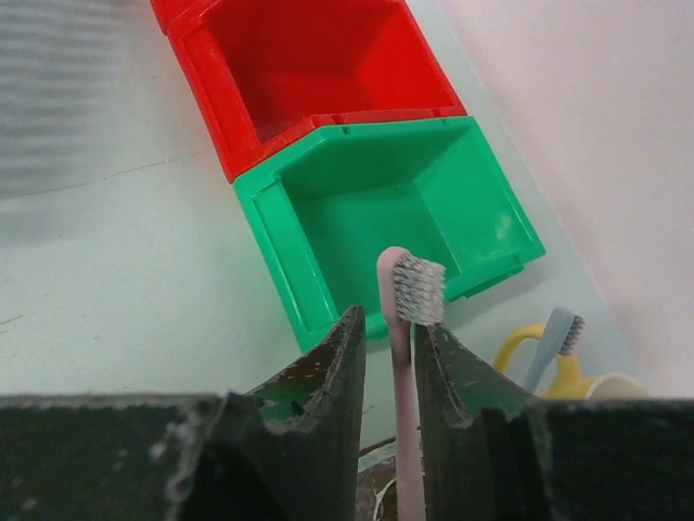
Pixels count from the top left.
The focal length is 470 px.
Prompt: distance camera the spot at (439, 200)
(in inches) Number only.
Response: 15.1

Prompt: Next, the distance between the spot at (207, 135) and the spot at (49, 81). (in inches) Number only.
Response: 3.7

Prompt: I want to know how far the spot at (666, 259) is from the camera. (in inches) Number only.
Response: 16.7

Prompt: Please tell me the depth of the spot at (111, 129) as seen from the camera. (in inches) Number only.
Response: 12.1

Prompt: whether the spot at (657, 59) is farther from the viewer than the spot at (49, 81)
True or false?
Response: true

Prompt: what is distance between the spot at (439, 200) and the spot at (111, 129)
(in inches) Number only.
Response: 9.5

